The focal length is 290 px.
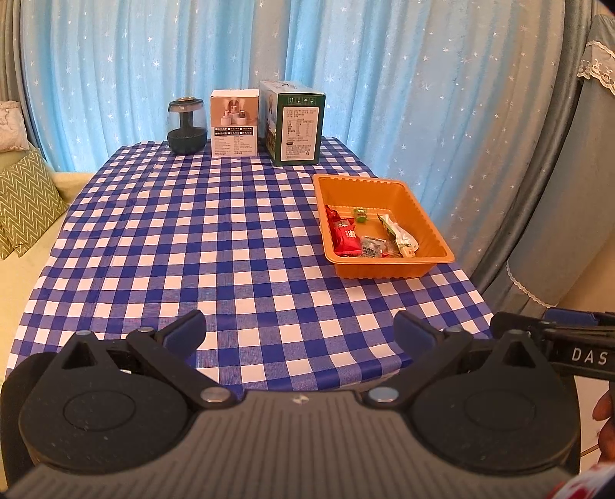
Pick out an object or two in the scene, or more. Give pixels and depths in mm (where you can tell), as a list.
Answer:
- white-green pouch (402, 234): 523 mm
- small green candy (360, 213): 588 mm
- orange tray (419, 204)
- green box (296, 123): 691 mm
- white box (235, 123): 733 mm
- clear wrapped snack (372, 245)

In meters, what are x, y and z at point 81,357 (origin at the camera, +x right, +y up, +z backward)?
(-0.072, -0.038, -0.069)

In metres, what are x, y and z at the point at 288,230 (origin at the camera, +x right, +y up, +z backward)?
(-0.020, 0.025, -0.547)

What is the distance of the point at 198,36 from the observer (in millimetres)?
780

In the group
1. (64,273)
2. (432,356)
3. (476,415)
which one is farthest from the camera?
(64,273)

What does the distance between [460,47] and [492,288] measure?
1135mm

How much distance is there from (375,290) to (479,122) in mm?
1007

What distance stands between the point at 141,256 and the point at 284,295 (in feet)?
0.856

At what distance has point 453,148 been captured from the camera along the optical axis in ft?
3.397

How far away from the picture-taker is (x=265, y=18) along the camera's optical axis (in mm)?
700

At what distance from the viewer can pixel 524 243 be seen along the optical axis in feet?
3.404

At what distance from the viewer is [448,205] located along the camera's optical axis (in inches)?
49.31

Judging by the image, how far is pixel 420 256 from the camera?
496 millimetres

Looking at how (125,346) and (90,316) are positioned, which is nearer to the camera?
(125,346)

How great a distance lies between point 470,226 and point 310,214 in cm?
106.0

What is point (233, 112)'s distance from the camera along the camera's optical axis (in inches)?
28.08

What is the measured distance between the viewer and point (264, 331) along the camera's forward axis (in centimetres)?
36.8

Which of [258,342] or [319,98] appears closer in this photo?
[258,342]
